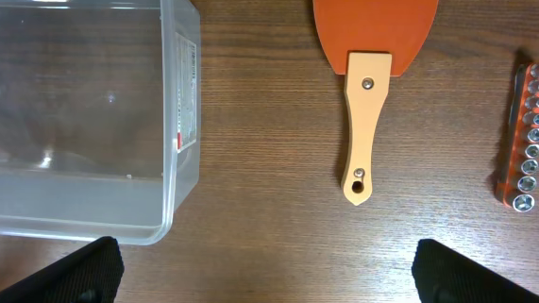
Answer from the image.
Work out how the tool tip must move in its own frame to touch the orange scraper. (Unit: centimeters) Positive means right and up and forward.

[8.8, 5.9, 19.3]

